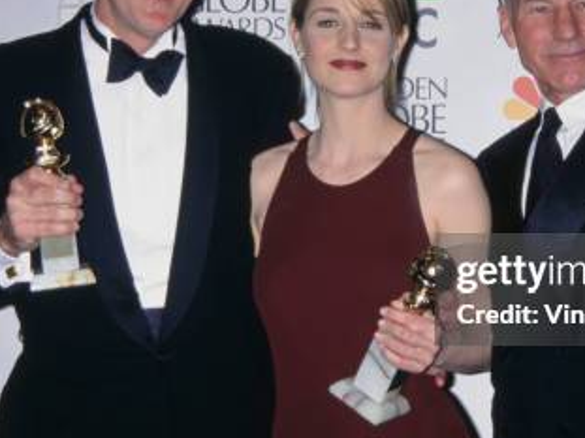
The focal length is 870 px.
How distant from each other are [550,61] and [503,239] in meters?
0.51

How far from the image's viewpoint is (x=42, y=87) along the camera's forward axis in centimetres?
236

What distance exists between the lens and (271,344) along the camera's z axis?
8.10 ft

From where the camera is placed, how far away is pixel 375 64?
2373 millimetres

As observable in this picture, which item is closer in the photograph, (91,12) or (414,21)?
(91,12)

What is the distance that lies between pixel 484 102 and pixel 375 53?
1.19 m

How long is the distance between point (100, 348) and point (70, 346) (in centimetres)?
9

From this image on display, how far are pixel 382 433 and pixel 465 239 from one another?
1.82ft

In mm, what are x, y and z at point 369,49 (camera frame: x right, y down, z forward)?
(213, -468, 2367)

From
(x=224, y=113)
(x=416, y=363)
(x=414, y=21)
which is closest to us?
(x=416, y=363)

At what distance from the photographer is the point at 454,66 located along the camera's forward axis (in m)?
3.42

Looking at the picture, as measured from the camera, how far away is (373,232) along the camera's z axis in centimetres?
235

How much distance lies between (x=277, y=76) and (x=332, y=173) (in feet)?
1.42

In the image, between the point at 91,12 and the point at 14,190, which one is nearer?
the point at 14,190

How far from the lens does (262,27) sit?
352 centimetres

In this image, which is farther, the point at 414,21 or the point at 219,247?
the point at 414,21

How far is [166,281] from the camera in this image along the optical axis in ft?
7.78

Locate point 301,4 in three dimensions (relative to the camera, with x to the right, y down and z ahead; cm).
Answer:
(3, -61, 244)

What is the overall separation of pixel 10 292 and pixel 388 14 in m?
1.27

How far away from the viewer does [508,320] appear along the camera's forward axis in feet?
7.54

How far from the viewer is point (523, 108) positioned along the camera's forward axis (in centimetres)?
342

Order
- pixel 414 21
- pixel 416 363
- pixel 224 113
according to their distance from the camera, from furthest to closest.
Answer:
pixel 414 21 > pixel 224 113 > pixel 416 363

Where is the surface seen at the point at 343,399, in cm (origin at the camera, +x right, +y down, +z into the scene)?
(13, 46, 225)
